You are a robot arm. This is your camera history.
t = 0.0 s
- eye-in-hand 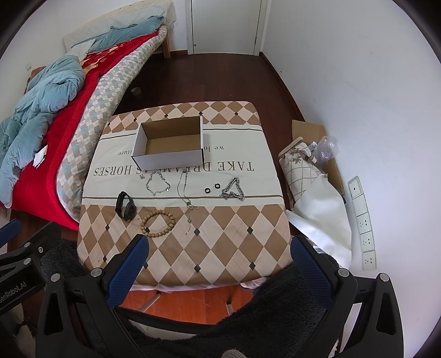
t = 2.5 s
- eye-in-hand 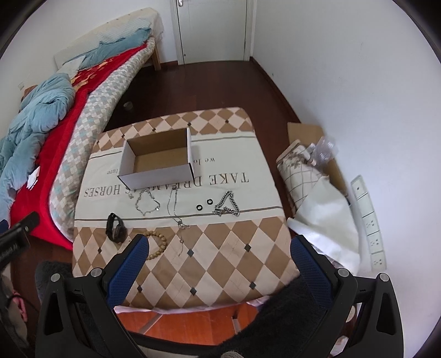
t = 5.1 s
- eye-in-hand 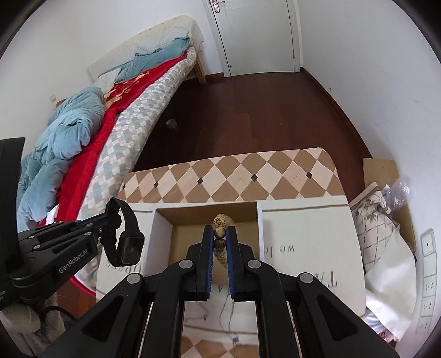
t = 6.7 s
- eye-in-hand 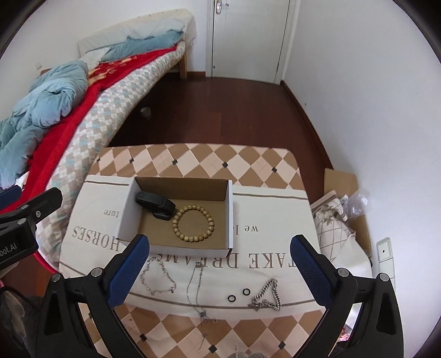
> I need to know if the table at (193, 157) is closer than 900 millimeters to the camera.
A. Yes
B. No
A.
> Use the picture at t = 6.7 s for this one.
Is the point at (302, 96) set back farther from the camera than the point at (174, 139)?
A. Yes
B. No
A.
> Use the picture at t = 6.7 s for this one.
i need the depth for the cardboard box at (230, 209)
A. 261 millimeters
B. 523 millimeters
A.
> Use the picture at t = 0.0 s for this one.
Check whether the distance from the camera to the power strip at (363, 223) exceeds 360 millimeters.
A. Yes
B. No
A.
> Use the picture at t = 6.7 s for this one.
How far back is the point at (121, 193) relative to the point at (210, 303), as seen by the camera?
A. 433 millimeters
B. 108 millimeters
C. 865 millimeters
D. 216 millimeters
B.
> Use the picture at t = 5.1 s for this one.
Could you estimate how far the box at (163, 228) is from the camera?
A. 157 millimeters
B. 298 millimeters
B.
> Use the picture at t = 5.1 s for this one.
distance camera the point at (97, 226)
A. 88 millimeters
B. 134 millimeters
B.
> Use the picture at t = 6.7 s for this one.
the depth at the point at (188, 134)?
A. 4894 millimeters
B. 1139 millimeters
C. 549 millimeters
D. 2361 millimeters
B.
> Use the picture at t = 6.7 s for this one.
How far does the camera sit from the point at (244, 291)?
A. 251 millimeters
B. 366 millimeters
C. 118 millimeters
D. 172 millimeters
A.
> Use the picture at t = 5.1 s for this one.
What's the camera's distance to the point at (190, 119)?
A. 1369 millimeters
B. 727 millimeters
A.
